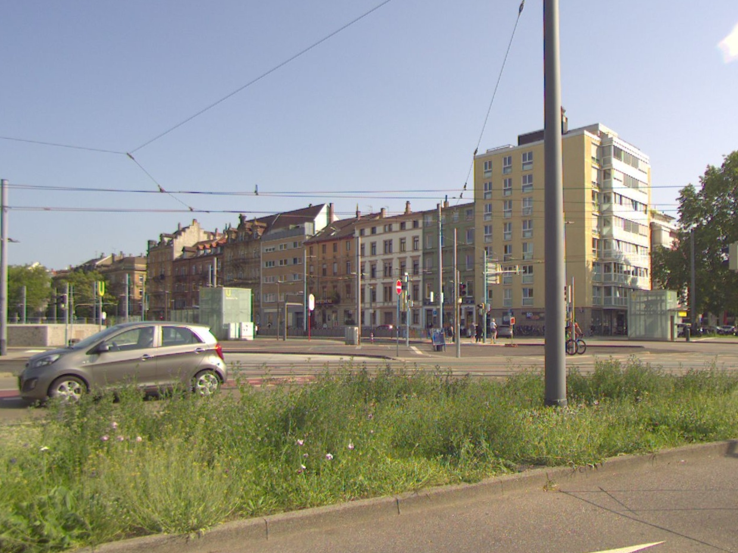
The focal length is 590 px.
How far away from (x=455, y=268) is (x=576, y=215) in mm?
18296

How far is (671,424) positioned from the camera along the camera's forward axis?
22.0ft

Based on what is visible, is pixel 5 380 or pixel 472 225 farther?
pixel 472 225

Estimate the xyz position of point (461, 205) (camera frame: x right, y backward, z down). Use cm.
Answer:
(1256, -7895, -919)

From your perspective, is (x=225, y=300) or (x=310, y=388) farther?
(x=225, y=300)

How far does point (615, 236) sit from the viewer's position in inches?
2747

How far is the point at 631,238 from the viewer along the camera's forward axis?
72.9 m

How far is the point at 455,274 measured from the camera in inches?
3113

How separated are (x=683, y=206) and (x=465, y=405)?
7157 cm

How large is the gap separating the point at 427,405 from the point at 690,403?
4.05 metres

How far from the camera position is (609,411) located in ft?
23.7

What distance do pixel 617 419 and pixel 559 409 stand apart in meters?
0.83

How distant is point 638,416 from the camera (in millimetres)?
6772

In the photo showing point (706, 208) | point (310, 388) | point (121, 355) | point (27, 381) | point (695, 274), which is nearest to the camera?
point (310, 388)

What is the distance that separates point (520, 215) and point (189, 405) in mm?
69495

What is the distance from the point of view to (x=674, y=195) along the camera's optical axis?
2665 inches

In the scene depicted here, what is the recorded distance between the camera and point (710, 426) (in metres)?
6.59

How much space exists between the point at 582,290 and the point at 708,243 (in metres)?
13.9

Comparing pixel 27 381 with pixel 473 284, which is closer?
pixel 27 381

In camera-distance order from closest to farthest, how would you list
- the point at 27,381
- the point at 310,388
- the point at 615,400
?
1. the point at 310,388
2. the point at 615,400
3. the point at 27,381

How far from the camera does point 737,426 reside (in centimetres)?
678

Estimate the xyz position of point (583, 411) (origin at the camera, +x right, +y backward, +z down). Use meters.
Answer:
(2.49, -6.57, 1.50)

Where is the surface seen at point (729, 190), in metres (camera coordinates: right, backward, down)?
(39.33, -61.76, -9.02)
